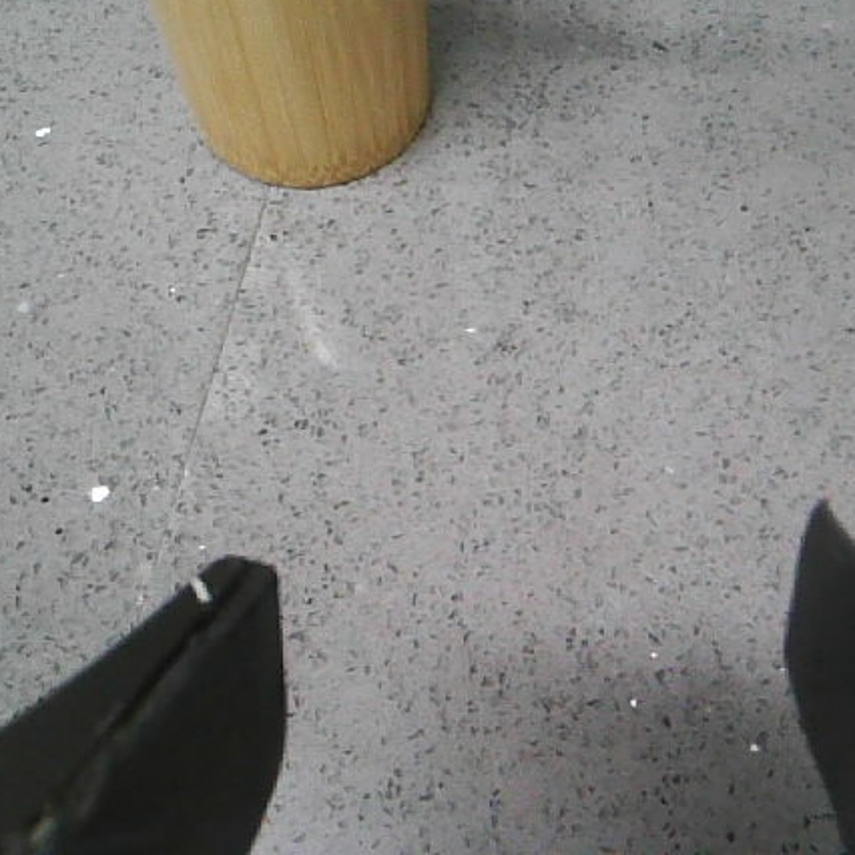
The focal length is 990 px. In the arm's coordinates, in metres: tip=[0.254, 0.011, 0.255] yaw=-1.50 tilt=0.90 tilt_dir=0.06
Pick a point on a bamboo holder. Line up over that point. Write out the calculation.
Bamboo holder: pixel (288, 23)
Going straight down, the gripper lands at: (538, 788)
Gap right in the image ≈ -0.061 m
Gap up in the image ≈ 0.177 m
Image right, in the arm's axes = (cos(yaw), sin(yaw)) = (cos(-1.50), sin(-1.50)) = (0.071, -0.997)
Image up, in the arm's axes = (-sin(yaw), cos(yaw)) = (0.997, 0.071)
Move = gap right · image right + gap up · image up = -0.061 · (0.071, -0.997) + 0.177 · (0.997, 0.071) = (0.172, 0.073) m
Target = tip + move = (0.254, 0.011) + (0.172, 0.073) = (0.426, 0.084) m
Length of the move = √(0.172² + 0.073²) = 0.187 m
Lined up before moving (within 0.02 m)? 0.187 ≥ 0.02, so no
